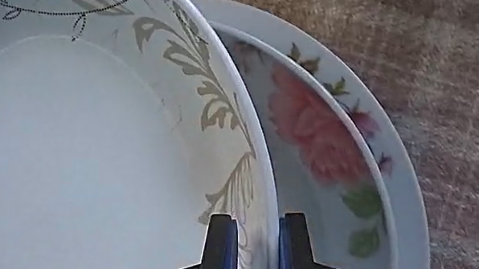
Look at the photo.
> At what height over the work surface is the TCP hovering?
The tips are 68 mm up.
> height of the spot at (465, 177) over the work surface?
It's 0 mm up.
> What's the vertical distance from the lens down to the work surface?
It's 195 mm up.
